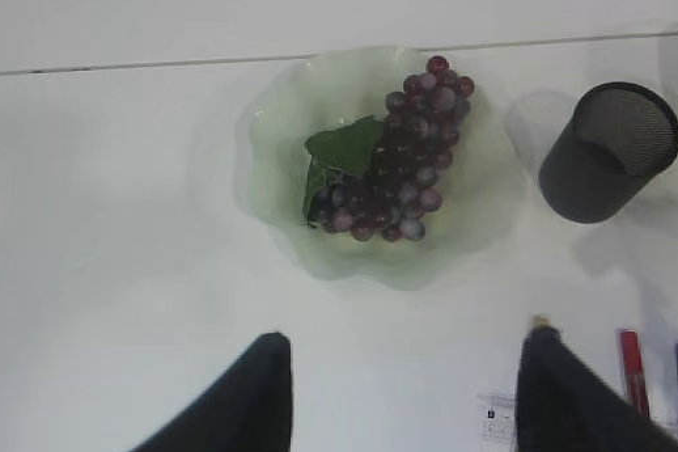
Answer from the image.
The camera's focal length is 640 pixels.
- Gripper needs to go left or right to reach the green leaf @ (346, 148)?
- Left!
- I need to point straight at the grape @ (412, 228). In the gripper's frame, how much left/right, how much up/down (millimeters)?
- It's 10 mm right and 133 mm down in the gripper's frame.
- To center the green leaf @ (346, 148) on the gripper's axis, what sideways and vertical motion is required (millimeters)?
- You'd move 44 mm left and 71 mm down.
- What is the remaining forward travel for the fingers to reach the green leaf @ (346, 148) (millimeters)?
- The green leaf @ (346, 148): 403 mm.
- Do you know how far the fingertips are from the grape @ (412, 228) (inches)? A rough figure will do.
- It's 16 in.
